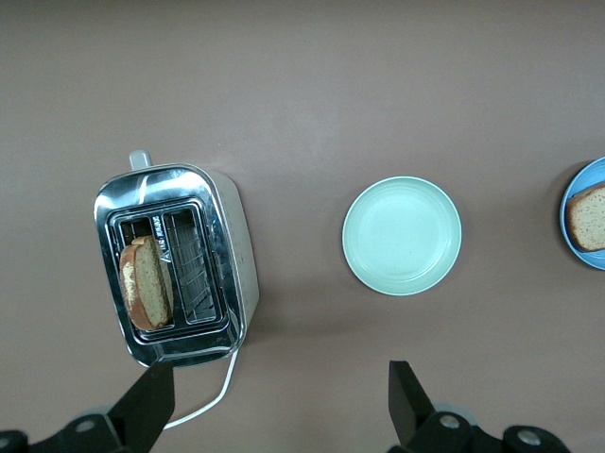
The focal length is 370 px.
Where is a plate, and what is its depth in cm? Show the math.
Pixel: (402, 230)
Edges: (342, 235), (460, 235)
Span in pixels = 460 - 342 = 118 px
True span ≈ 19.7 cm
Depth = focal length × true span / span in pixels = 370 × 19.7 / 118 = 61.8 cm
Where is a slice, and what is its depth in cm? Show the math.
Pixel: (144, 273)
Edges: (136, 238), (155, 328)
Span in pixels = √((155 - 136)² + (328 - 238)²) = 92 px
True span ≈ 10.6 cm
Depth = focal length × true span / span in pixels = 370 × 10.6 / 92 = 42.6 cm
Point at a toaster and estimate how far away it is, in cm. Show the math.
Pixel: (183, 205)
Edges: (159, 165), (199, 363)
Span in pixels = √((199 - 159)² + (363 - 165)²) = 202 px
True span ≈ 24.3 cm
Depth = focal length × true span / span in pixels = 370 × 24.3 / 202 = 44.5 cm
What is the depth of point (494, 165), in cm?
61.8
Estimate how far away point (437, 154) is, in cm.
61.4
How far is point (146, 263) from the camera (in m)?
0.418
